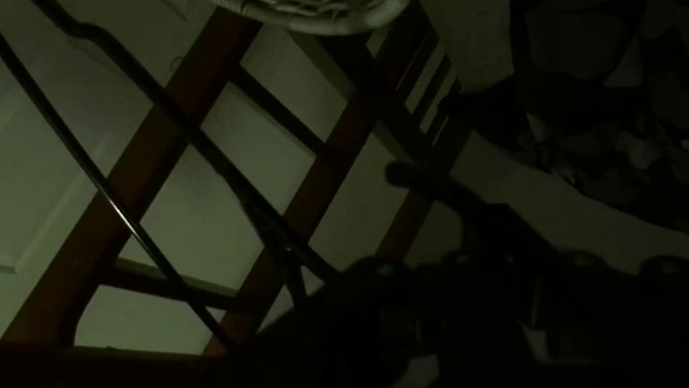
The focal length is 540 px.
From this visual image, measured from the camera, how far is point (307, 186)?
94.5cm

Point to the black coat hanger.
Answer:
(206, 148)

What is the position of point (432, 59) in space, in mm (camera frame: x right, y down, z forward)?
(162, -249, 977)

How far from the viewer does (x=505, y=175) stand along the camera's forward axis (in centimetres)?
118.5

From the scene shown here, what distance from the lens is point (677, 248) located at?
104.4 cm

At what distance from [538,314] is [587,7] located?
15.72 inches

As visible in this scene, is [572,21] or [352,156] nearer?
[572,21]

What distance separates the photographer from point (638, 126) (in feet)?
2.237

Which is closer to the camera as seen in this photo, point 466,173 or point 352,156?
point 352,156

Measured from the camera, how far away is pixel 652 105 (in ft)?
2.004

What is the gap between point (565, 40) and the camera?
0.494 meters

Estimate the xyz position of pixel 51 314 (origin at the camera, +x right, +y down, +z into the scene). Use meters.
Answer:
(-0.311, 0.128, 0.606)

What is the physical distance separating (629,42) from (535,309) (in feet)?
1.565

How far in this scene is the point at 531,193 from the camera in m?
1.155

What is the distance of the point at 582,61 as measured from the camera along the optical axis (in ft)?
1.707

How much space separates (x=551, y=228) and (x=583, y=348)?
3.607ft

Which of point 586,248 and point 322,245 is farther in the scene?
point 322,245

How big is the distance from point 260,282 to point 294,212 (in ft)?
0.425
